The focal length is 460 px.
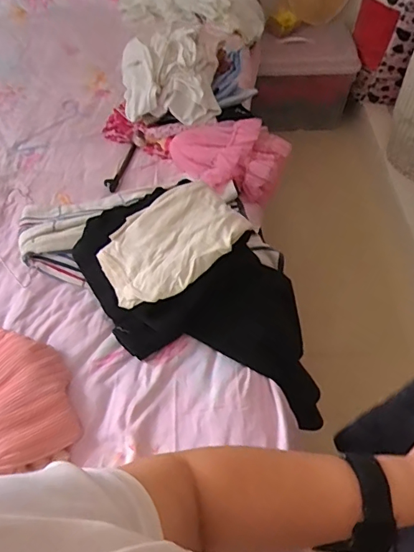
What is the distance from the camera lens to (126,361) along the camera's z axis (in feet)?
3.103

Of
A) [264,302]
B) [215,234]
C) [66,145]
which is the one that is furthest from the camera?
[66,145]

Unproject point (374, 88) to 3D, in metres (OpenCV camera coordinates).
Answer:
(0.723, -0.809, 2.033)

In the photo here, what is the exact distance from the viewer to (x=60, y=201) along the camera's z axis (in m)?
1.246

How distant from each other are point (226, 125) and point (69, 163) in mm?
459

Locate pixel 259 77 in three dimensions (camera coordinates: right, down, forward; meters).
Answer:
(0.202, -0.769, 1.818)

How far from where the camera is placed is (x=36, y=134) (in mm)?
1370

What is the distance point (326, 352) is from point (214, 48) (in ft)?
3.355

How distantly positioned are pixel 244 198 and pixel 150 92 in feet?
1.254

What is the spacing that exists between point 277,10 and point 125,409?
1.826 meters

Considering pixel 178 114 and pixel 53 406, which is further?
pixel 178 114

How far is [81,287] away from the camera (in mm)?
1066

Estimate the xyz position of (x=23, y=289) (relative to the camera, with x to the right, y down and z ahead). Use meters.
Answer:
(-0.420, 0.032, 1.055)

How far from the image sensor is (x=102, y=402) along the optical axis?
884 mm

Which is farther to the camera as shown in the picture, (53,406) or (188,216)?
(188,216)

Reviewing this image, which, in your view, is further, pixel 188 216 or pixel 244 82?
pixel 244 82

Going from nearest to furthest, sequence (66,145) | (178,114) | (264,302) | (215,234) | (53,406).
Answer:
1. (53,406)
2. (215,234)
3. (264,302)
4. (178,114)
5. (66,145)

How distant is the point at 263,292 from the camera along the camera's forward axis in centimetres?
108.0

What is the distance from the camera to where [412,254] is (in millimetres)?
1559

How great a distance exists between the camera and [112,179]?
126.8 centimetres

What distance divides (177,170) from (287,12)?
1142mm

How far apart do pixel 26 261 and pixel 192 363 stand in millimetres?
472

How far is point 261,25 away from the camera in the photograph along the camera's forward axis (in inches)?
71.00
